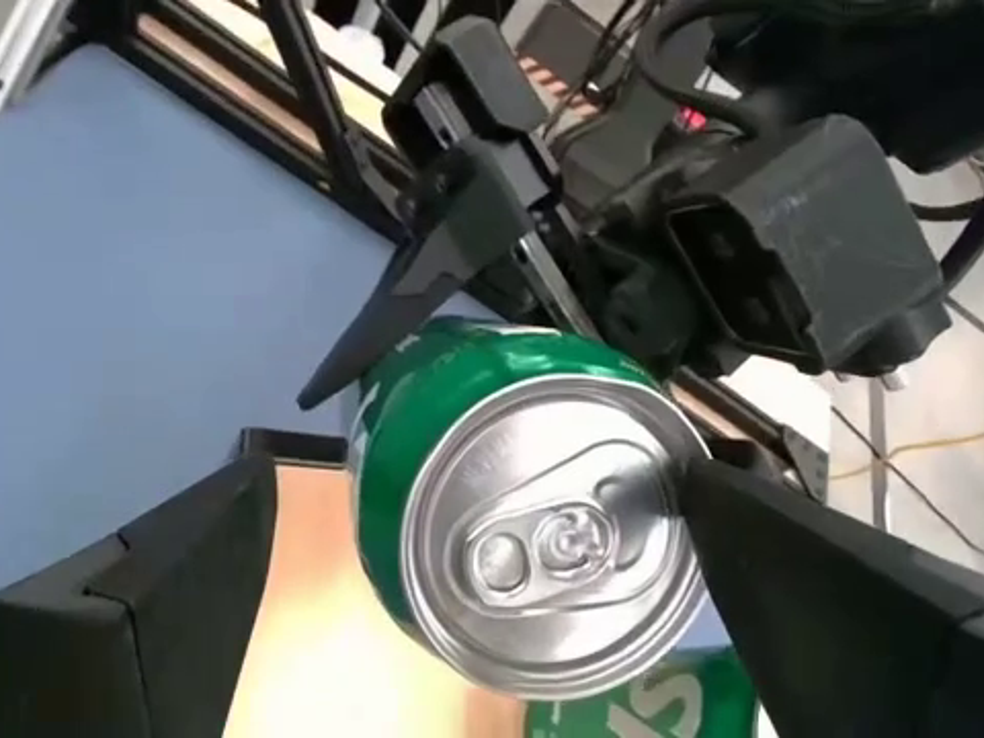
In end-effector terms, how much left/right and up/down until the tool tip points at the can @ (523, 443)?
5 millimeters right and 1 millimeter up
